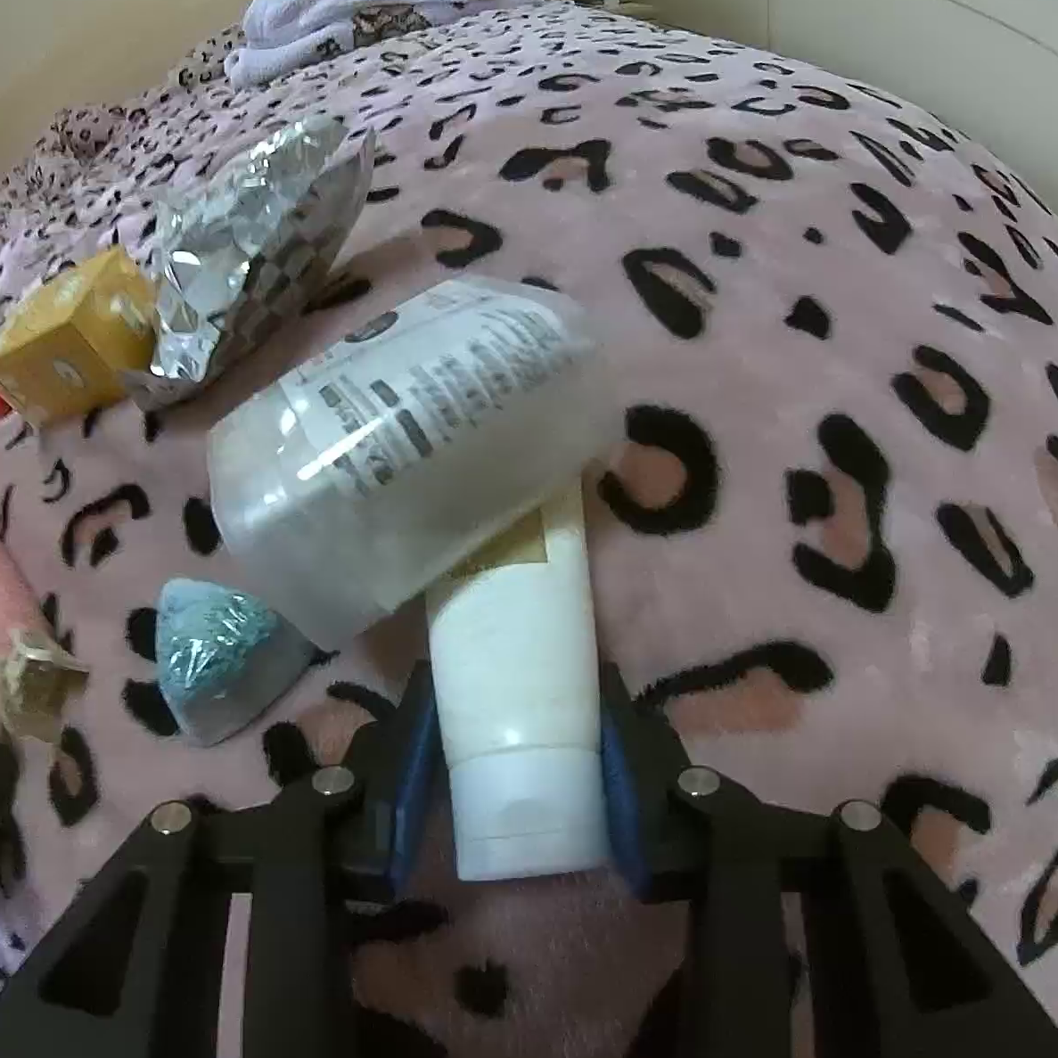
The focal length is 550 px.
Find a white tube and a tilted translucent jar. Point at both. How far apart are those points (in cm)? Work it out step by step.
White tube: at (516, 682), depth ≈ 9.5 cm
Tilted translucent jar: at (398, 443), depth ≈ 8.9 cm
Difference in the image plane ≈ 4.6 cm
Depth difference = 9.5 − 8.9 = 0.6 cm
Total distance = √(difference in the image plane² + depth difference²) = √(4.6² + 0.6²) = 4.6 cm
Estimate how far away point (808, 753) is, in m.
0.09
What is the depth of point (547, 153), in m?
0.18
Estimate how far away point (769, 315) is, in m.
0.14
